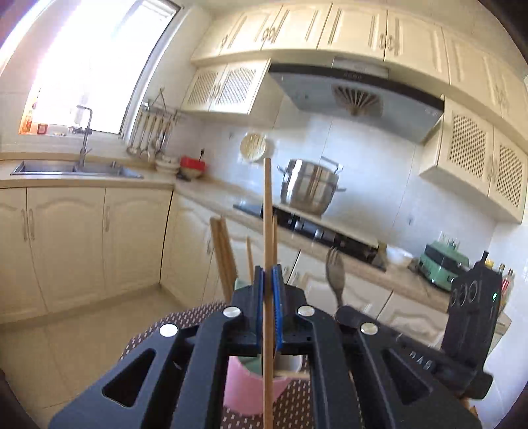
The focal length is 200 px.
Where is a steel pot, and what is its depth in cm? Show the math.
Position in the image: (309, 188)
Edges: (281, 189), (337, 183)
Span in pixels = sqrt((337 - 281)**2 + (189 - 183)**2) = 56 px
Physical span ~ 29.2 cm
Distance from the camera = focal length * physical span / span in pixels = 200 * 29.2 / 56 = 104.3 cm
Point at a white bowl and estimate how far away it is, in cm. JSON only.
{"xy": [400, 258], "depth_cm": 75.4}
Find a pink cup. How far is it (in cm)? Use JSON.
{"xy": [250, 384], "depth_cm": 15.6}
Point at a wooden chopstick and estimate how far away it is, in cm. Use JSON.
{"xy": [268, 329], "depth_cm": 11.5}
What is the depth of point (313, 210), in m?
1.008
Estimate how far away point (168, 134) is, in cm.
147.4
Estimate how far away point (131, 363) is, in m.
0.045
